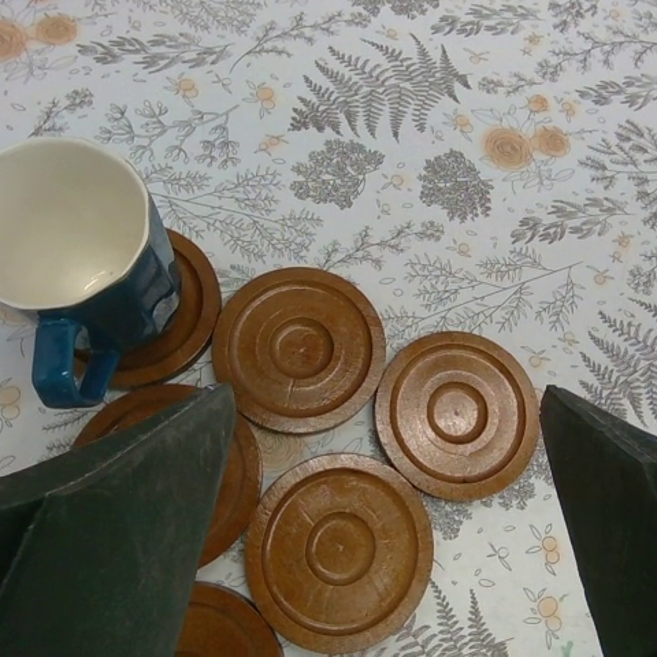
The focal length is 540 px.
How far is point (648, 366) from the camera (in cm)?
38.9
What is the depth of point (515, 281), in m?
0.39
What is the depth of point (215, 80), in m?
0.40
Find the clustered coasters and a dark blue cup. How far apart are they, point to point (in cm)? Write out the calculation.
Clustered coasters: pixel (299, 349), depth ≈ 34.4 cm
Dark blue cup: pixel (62, 247), depth ≈ 27.2 cm
Gap across the image ≈ 12.2 cm
Depth gap = 34.4 − 27.2 = 7.2 cm
Straight-line distance = √(gap across the image² + depth gap²) = √(12.2² + 7.2²) = 14.2 cm
